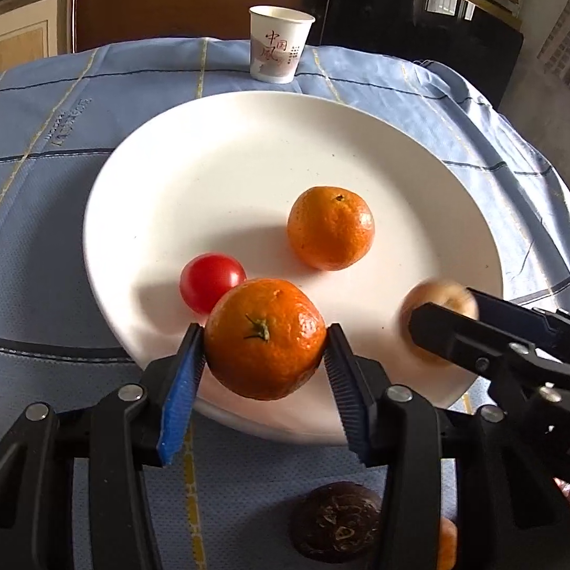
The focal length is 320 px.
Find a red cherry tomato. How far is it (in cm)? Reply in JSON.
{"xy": [211, 281], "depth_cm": 13.9}
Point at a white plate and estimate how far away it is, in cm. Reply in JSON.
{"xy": [268, 143], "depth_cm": 24.4}
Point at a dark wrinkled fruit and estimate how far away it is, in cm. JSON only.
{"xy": [334, 521], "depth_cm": 9.3}
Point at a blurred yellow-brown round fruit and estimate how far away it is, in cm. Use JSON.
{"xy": [429, 298], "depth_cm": 12.7}
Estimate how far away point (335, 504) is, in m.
0.099
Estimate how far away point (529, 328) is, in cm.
11.3
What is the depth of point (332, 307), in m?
0.172
